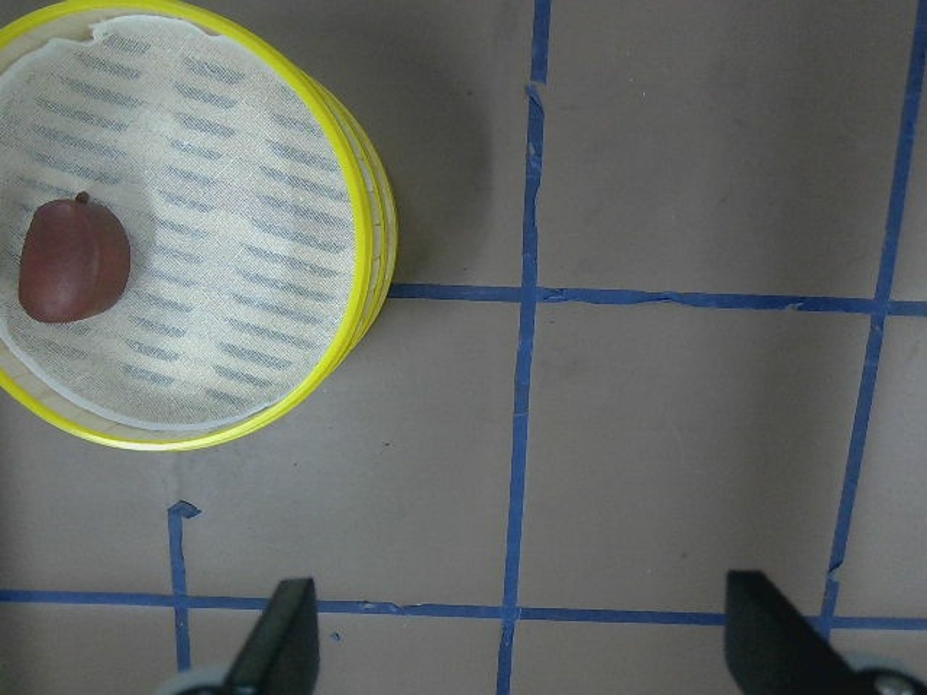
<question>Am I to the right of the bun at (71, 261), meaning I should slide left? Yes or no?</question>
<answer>Yes</answer>
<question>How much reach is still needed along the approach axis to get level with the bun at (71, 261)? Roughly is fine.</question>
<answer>About 17 centimetres</answer>
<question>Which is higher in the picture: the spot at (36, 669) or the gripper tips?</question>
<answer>The gripper tips</answer>
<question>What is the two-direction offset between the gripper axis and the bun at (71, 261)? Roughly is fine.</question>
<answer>Left by 20 centimetres, then up by 8 centimetres</answer>
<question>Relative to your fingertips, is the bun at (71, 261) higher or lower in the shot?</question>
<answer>Higher</answer>
